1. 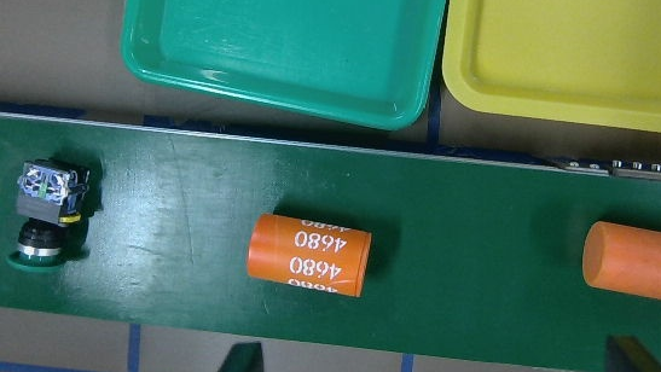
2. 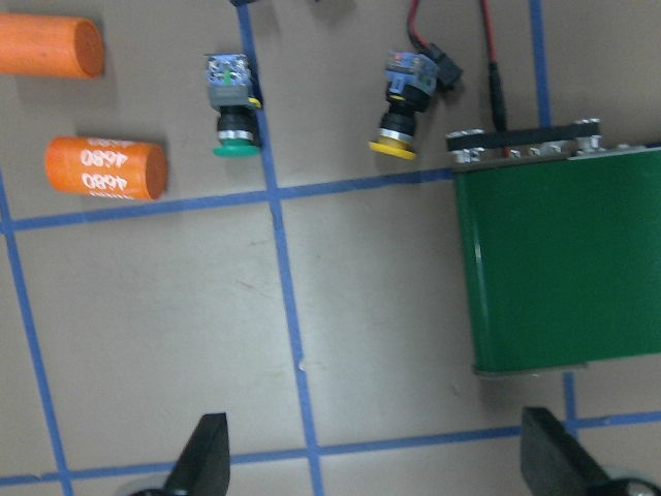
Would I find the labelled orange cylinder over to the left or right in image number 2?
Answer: Left.
